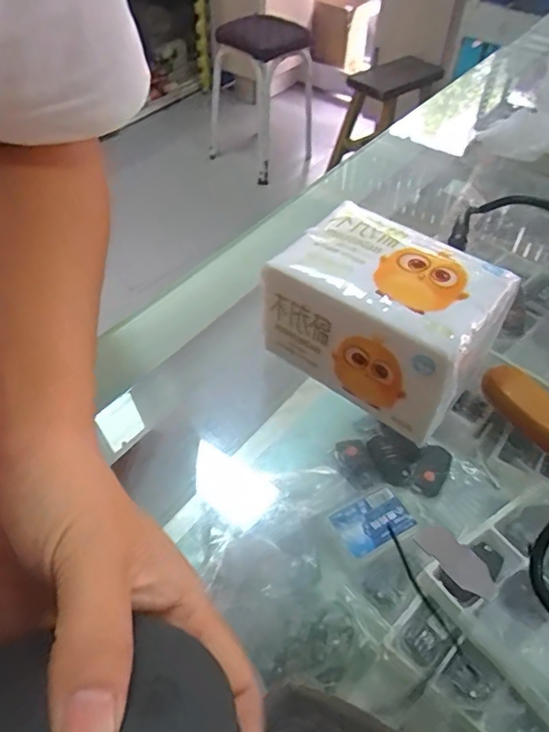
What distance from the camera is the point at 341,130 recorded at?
201.9 cm

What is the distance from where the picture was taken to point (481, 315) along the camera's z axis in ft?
0.910

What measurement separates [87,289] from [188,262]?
7.200 feet

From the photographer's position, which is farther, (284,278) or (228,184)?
(228,184)

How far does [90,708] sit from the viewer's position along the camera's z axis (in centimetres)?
12.4

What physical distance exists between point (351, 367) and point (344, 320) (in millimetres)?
32

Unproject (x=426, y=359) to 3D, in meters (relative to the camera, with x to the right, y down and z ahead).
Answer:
(0.074, -0.003, 0.267)

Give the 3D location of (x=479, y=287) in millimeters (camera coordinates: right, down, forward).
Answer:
(106, -40, 287)

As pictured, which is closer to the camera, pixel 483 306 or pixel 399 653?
pixel 483 306

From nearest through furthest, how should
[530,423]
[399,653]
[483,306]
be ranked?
[483,306] → [530,423] → [399,653]

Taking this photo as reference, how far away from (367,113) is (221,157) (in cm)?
60.2

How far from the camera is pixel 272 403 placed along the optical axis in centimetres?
75.3

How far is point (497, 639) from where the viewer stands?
457 mm

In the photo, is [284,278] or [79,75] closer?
[79,75]

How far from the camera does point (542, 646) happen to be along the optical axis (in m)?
0.452

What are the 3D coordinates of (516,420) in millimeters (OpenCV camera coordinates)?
(139, 32, 317)

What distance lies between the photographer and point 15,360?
21.1cm

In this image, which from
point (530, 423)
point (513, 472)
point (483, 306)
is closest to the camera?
point (483, 306)

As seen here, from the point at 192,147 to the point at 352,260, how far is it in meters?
2.159

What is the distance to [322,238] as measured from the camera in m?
0.312

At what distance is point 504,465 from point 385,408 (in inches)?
16.02

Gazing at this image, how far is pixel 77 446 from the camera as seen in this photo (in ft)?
0.628

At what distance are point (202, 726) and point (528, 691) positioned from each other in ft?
1.354
